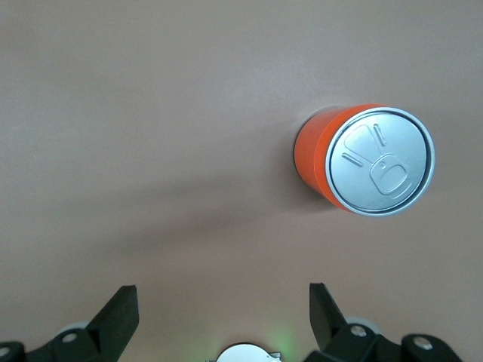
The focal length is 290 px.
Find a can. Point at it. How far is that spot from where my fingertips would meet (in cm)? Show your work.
Where the fingertips would meet: at (224, 288), depth ~ 16.4 cm
Can: at (366, 156), depth ~ 42.6 cm
Forward = object depth - fingertip depth = 42.6 - 16.4 = 26.2 cm
Right of the fingertips ~ 19.1 cm
Down from the fingertips ~ -9.7 cm
Total distance = sqrt(forward**2 + right**2 + down**2) = sqrt(26.2**2 + 19.1**2 + (-9.7)**2) = 33.8 cm
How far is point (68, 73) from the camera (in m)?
0.585
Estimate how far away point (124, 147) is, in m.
0.614
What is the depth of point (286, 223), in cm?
65.1
